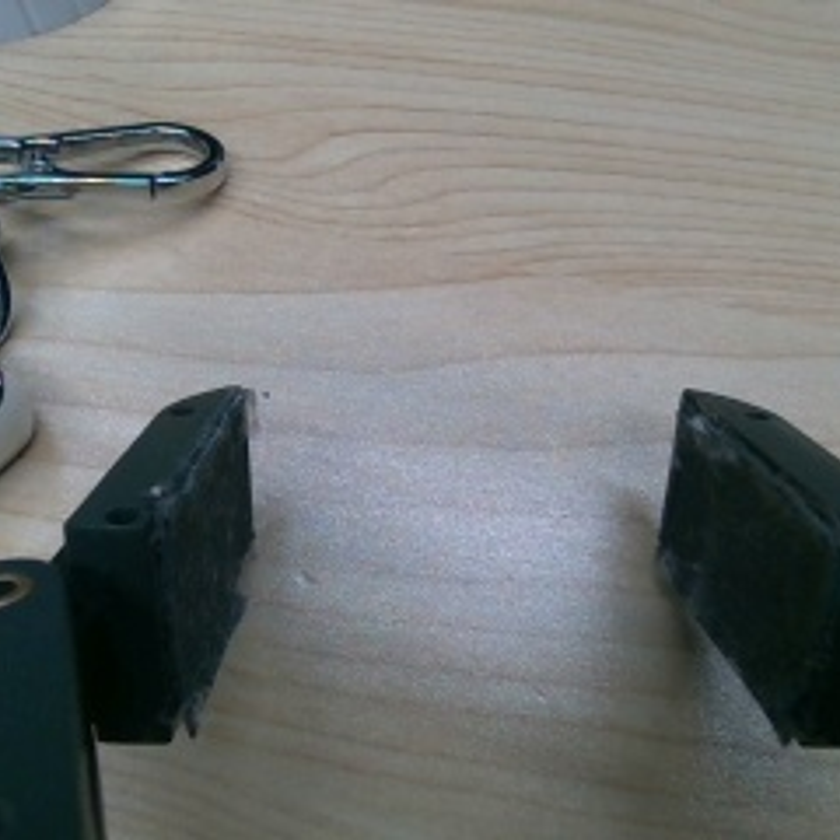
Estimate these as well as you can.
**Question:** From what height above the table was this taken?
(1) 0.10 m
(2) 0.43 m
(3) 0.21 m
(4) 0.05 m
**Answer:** (1)

